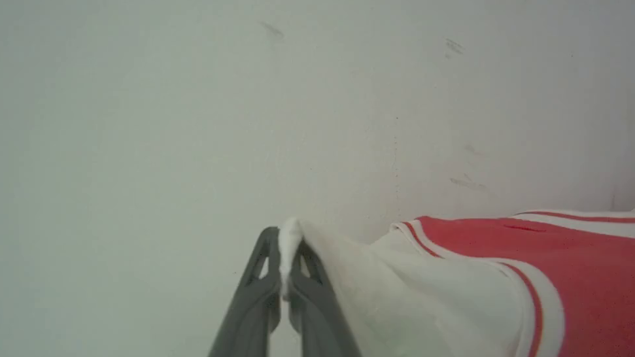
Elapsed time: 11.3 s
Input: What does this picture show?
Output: It shows a dark gripper holding up part of a red and white cloth in front of a pale, lightly scuffed surface.
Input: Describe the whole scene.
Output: A dark gripper at the bottom of the view is pinching a piece of white fabric. The fabric joins a red and white striped cloth that extends to the right. Behind it is a plain, pale surface with a few faint scuff marks.
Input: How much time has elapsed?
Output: The elapsed time is 11.3 seconds.
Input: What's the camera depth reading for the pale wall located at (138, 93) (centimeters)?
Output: 18.4
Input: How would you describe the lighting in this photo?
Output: Dim, soft and even
